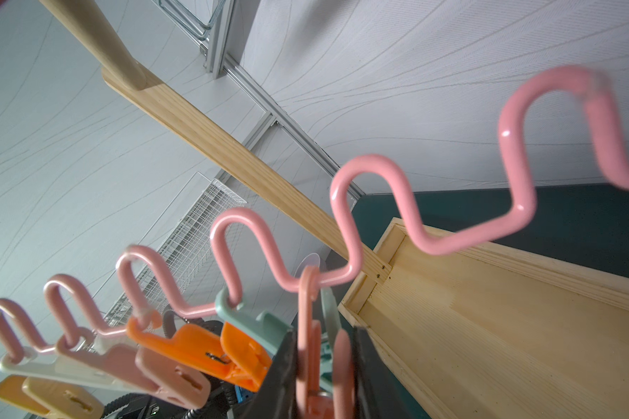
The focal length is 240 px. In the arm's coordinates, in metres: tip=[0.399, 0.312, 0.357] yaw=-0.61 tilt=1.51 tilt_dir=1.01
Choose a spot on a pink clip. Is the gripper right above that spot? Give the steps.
Pink clip: at (307, 352)
Spot straight below the gripper: (323, 342)
Error right in the image ≈ 0.001 m
Error up in the image ≈ -0.008 m
Image right, in the arm's axes = (cos(yaw), sin(yaw)) = (cos(-0.61), sin(-0.61)) = (0.820, -0.573)
Image up, in the arm's axes = (-sin(yaw), cos(yaw)) = (0.573, 0.820)
Move = error right × image right + error up × image up = 0.001 × (0.820, -0.573) + (-0.008) × (0.573, 0.820) = (-0.004, -0.007) m
New position = tip + move = (0.399, 0.312) + (-0.004, -0.007) = (0.395, 0.305) m
Distance to move = √((-0.004)² + (-0.007)²) = 0.008 m
Lined up (within 0.02 m)? 0.008 < 0.02, so yes
